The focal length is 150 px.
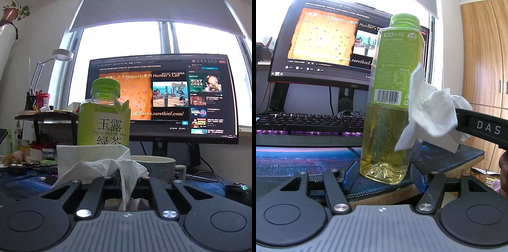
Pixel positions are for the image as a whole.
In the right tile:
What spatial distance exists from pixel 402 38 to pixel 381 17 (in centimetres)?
46.8

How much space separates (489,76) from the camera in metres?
0.94

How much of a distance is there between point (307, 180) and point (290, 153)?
119 millimetres

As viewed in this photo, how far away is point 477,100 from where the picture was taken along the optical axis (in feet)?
3.45

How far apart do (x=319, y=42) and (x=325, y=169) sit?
41.1 cm

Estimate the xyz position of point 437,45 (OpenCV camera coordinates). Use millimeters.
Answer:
(446, -656, 984)

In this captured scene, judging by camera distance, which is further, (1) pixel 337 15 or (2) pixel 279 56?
(1) pixel 337 15

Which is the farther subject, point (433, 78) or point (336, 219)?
point (433, 78)

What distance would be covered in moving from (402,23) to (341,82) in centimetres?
35.8

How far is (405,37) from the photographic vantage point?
12.6cm

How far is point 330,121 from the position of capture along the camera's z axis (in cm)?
28.7

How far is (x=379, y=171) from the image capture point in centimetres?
14.6

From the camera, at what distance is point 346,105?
0.56m

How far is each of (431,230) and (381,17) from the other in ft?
2.03

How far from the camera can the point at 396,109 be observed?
135mm

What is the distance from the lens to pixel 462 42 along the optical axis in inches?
42.84

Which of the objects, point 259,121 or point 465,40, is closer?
point 259,121

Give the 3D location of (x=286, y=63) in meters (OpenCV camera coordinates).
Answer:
(-0.289, -0.191, 0.339)

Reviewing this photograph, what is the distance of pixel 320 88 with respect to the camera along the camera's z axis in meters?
0.52

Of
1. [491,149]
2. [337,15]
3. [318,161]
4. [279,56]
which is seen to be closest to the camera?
[318,161]

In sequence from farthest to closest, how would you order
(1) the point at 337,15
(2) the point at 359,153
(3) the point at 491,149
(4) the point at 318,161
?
(3) the point at 491,149 → (1) the point at 337,15 → (2) the point at 359,153 → (4) the point at 318,161

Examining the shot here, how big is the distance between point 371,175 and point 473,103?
127.4 centimetres

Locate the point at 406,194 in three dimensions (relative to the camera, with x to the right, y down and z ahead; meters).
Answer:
(0.027, 0.077, 0.146)
